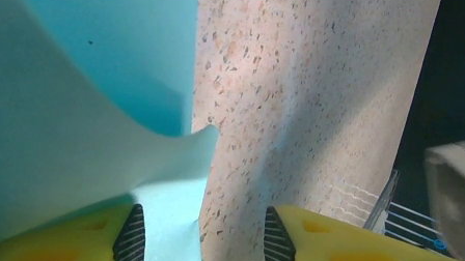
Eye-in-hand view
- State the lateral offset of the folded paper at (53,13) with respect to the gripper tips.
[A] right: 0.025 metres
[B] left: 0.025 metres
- [B] left: 0.025 metres
